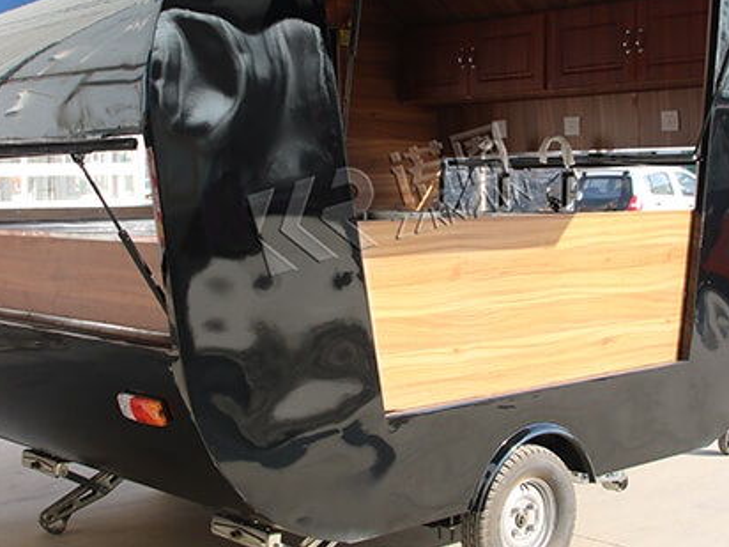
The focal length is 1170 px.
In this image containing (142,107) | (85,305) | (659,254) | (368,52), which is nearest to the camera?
(142,107)

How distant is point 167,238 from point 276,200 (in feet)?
1.35

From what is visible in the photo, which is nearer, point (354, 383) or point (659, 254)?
point (354, 383)

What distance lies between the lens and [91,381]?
4.23 m

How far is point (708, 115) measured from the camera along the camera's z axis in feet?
17.8

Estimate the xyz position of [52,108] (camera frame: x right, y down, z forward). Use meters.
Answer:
(-1.05, -0.55, 3.96)

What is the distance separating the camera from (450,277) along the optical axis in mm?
4406

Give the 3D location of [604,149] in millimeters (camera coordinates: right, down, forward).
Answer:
(1507, -777, 7280)

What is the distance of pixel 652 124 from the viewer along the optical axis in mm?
6893

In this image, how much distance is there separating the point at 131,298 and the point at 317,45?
44.0 inches

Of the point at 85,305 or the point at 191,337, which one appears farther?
the point at 85,305

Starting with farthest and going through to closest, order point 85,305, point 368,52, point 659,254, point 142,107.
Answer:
1. point 368,52
2. point 659,254
3. point 85,305
4. point 142,107

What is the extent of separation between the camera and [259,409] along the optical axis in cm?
379

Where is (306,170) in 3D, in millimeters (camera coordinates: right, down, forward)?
(-190, -341, 3886)

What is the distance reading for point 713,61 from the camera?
5423mm

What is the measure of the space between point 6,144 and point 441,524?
85.4 inches

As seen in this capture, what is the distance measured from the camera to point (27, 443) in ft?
16.2

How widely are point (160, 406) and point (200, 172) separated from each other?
800mm

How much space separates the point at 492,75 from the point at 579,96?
562 millimetres

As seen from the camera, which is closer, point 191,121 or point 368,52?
point 191,121

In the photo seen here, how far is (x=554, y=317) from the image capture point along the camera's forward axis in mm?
4825

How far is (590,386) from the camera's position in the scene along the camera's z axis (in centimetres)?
493

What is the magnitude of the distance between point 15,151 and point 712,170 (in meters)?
3.23
